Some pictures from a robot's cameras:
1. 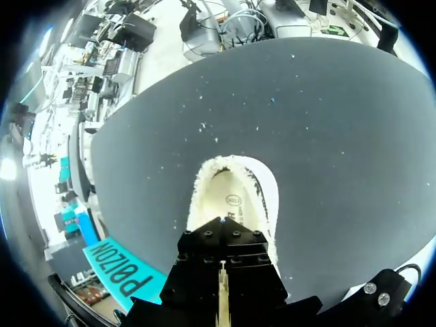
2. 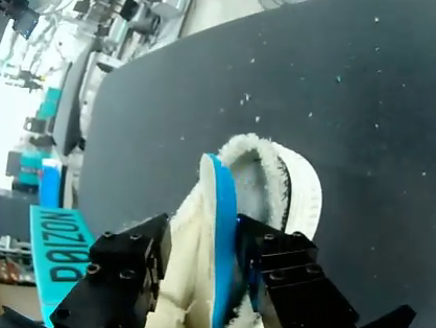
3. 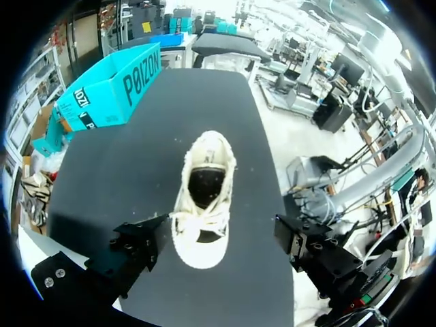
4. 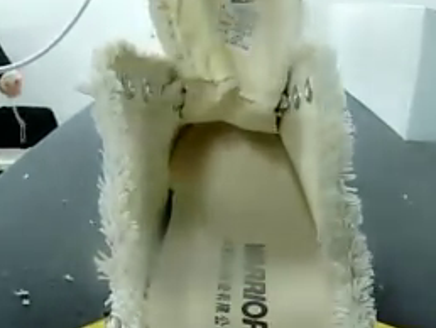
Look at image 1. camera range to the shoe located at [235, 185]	12.7 cm
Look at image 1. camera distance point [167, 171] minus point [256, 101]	6.3 cm
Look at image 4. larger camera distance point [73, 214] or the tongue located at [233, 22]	point [73, 214]
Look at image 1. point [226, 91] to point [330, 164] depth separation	3.6 cm
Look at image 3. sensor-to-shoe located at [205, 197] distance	21.7 cm
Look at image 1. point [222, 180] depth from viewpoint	12.8 cm
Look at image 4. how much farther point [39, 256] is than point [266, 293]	5.3 cm
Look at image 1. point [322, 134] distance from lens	11.7 cm
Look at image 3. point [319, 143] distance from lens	164.3 cm
